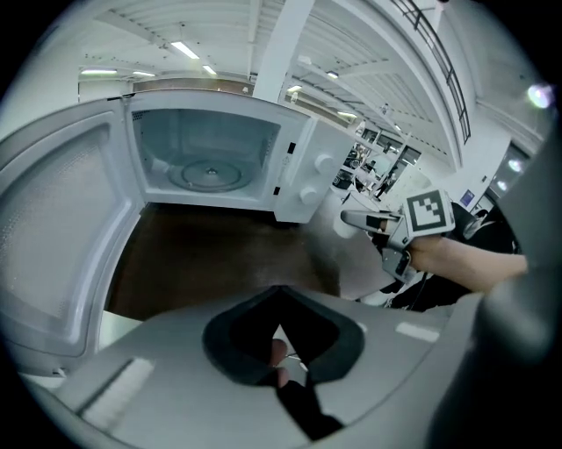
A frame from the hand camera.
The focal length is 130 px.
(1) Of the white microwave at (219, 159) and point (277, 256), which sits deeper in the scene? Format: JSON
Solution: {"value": "white microwave at (219, 159)"}
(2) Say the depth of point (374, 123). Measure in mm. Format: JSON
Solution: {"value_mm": 1551}
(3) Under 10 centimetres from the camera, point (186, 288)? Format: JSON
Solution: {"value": false}
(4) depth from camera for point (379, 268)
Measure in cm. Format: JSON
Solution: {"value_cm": 34.1}
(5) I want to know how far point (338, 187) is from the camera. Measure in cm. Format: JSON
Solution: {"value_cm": 195.2}
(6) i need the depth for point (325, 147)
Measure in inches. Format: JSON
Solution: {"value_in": 8.3}
